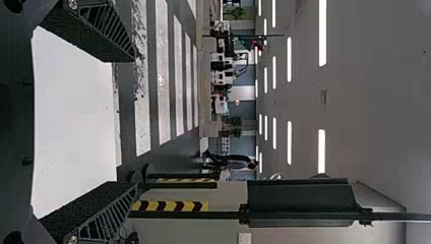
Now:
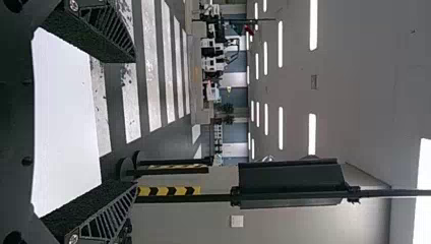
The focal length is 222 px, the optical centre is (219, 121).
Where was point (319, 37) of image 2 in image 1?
[328, 53]
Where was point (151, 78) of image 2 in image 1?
[163, 92]
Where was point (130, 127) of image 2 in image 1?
[141, 140]
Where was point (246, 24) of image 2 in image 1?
[255, 40]
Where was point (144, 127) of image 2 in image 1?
[154, 140]
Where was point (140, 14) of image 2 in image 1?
[154, 32]
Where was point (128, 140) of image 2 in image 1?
[138, 153]
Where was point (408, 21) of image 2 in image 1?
[418, 41]
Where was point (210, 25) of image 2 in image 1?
[220, 41]
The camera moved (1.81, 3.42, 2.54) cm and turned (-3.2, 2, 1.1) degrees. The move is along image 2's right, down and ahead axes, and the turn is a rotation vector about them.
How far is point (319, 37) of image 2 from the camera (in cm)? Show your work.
In image 1: (328, 53)
Lens distortion: small
With the camera's turn undone = (328, 53) rotated by (3.2, -2, -1.1) degrees = (319, 38)
Parallax in y = 38 - 37 = 1 px, too small to triangulate
Estimated depth: about 370.2 cm
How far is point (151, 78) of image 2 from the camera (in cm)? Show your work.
In image 1: (163, 92)
Lens distortion: small
With the camera's turn undone = (163, 92) rotated by (3.2, -2, -1.1) degrees = (153, 80)
Parallax in x = 153 - 151 = 2 px, too small to triangulate
Estimated depth: about 325.6 cm
